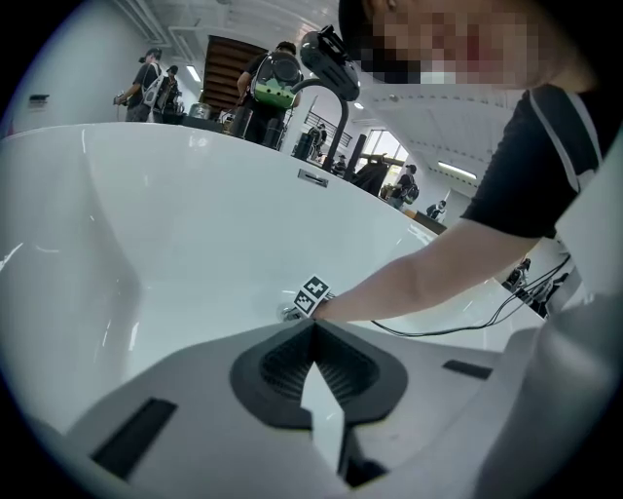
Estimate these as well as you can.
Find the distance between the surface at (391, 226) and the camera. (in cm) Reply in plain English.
It's roughly 73.5 centimetres from the lens.
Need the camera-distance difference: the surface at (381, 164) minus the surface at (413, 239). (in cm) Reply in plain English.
Roughly 70.1 centimetres farther from the camera.
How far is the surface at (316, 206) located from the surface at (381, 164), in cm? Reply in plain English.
Around 145.6 centimetres.
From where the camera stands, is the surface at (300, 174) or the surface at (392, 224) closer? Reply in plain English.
The surface at (300, 174) sits closer.
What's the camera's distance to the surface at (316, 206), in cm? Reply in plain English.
Roughly 49.2 centimetres from the viewpoint.
